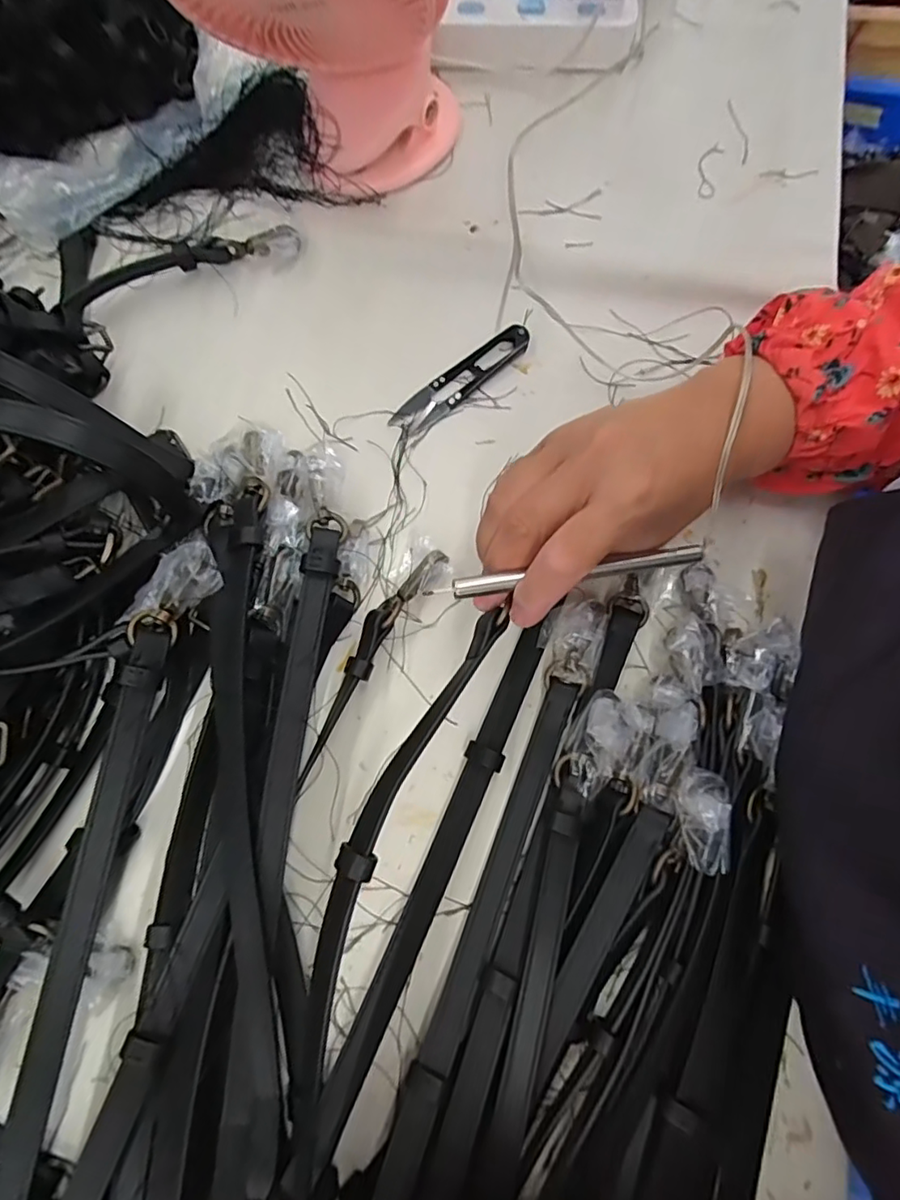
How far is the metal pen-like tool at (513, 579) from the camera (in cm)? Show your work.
Opposite edges: (423, 595), (702, 554)
True size parallel to the image plane ≈ 13.3 cm
Size in pixels = √((702 − 423)² + (595 − 554)²) = 282 px
Focal length ≈ 580 px
Distance from the camera = focal length × true size ÷ size in pixels = 580 × 13.3 ÷ 282 = 27.4 cm
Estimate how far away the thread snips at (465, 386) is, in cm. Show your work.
Opposite edges: (401, 427), (526, 328)
True size parallel to the image plane ≈ 10.0 cm
Size in pixels = √((526 − 401)² + (427 − 328)²) = 159 px
Distance from the camera = focal length × true size ÷ size in pixels = 580 × 10.0 ÷ 159 = 36.5 cm
